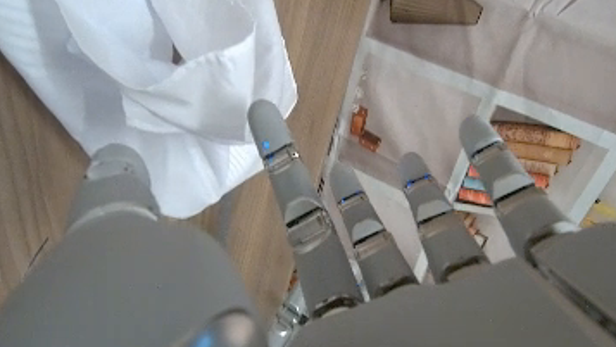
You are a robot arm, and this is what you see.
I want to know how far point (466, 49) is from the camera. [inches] About 19.6in.
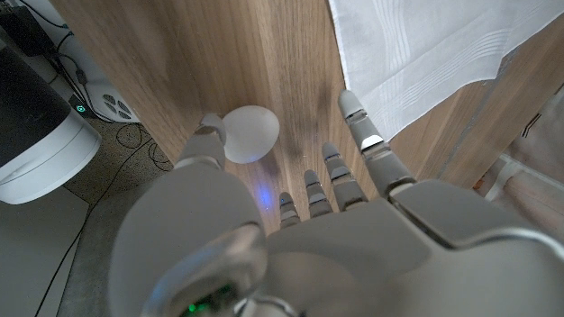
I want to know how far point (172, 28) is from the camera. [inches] About 5.1in.
